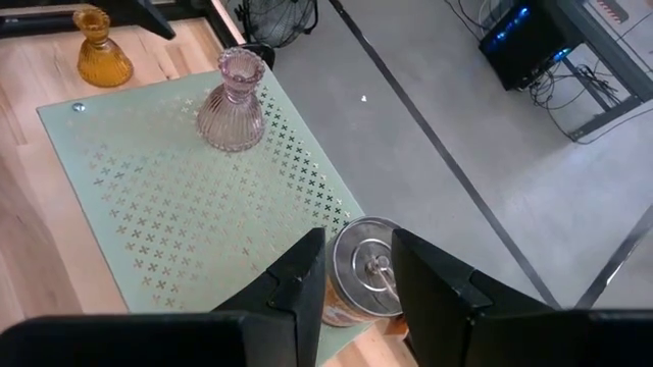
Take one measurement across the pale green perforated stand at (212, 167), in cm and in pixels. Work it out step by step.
True size: about 22.5 cm
Endpoints: (89, 225), (304, 125)
Size in pixels = sqrt((304 - 89)^2 + (225 - 125)^2) = 237 px
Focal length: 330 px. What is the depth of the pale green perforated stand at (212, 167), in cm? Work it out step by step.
Depth = focal length * true size / size in pixels = 330 * 22.5 / 237 = 31.3 cm
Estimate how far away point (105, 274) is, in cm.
37.9
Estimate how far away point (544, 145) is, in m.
2.34
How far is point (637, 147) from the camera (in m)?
2.82
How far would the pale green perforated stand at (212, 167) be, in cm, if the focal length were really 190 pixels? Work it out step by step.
Depth = focal length * true size / size in pixels = 190 * 22.5 / 237 = 18.0 cm
